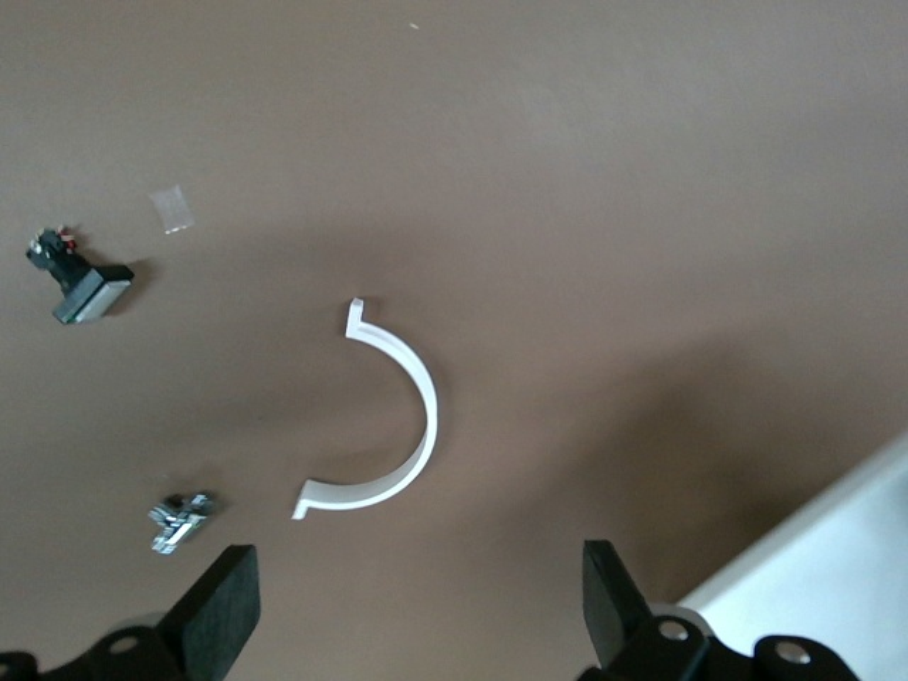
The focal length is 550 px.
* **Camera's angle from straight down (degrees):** 17
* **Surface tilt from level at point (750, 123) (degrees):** 0
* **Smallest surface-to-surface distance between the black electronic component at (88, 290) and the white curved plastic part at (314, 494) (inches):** 6.2
